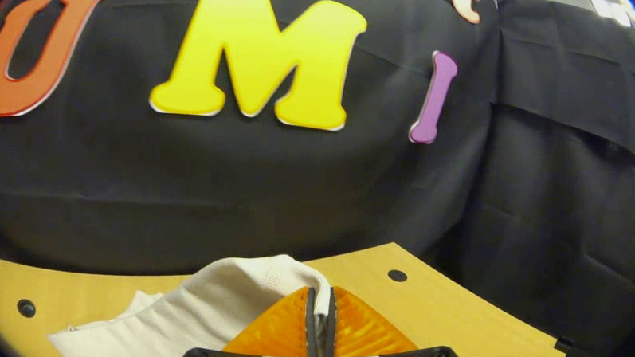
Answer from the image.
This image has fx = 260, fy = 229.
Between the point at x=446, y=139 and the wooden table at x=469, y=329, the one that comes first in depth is the wooden table at x=469, y=329.
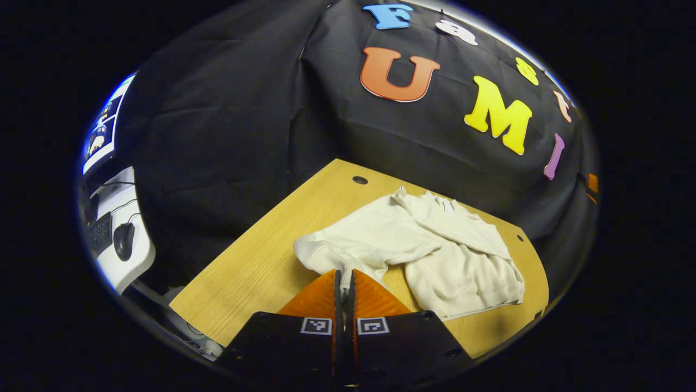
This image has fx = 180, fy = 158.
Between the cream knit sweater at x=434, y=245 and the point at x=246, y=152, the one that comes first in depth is the cream knit sweater at x=434, y=245.
